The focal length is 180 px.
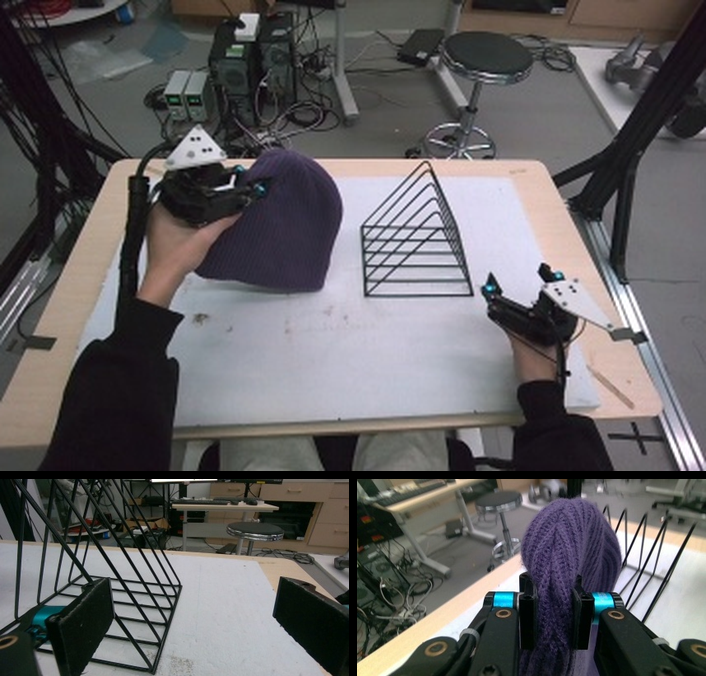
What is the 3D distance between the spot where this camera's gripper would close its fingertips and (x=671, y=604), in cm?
36.3

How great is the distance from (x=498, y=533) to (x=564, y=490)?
101.5cm

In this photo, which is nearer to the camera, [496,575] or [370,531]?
[496,575]

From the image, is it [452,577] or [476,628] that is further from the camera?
[452,577]

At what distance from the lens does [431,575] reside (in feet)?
5.194

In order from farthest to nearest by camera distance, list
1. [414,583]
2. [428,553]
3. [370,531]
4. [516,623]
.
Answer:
1. [370,531]
2. [428,553]
3. [414,583]
4. [516,623]

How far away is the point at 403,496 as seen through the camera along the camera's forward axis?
116.8cm

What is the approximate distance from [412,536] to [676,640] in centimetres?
180.8

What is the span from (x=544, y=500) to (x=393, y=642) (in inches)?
94.76

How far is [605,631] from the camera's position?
69mm

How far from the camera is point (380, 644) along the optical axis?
3.605 feet

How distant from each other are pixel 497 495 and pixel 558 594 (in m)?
1.312

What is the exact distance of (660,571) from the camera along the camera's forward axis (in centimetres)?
42.3

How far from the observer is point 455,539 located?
2.030m

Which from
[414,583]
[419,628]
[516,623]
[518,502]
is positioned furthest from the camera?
[414,583]

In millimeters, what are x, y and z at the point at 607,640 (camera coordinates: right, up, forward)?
(28, -24, 66)

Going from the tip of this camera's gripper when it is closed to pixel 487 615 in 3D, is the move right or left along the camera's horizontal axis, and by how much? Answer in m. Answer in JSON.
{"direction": "left", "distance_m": 0.029}

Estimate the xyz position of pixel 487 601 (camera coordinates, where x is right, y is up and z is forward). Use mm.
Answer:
(-21, -11, 85)

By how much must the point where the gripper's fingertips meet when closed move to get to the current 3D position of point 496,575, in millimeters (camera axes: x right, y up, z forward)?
(-110, 13, 395)

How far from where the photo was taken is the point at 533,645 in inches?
3.23

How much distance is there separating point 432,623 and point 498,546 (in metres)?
1.216

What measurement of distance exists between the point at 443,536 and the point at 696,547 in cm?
228.6

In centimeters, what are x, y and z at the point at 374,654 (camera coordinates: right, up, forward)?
(-32.4, -16.1, 36.7)

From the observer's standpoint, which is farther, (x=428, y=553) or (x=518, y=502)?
(x=428, y=553)

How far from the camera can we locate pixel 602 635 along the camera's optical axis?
72mm

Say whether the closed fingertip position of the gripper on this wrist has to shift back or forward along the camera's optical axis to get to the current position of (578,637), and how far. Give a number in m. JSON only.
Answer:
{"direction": "back", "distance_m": 0.032}

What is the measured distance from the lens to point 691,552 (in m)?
0.456
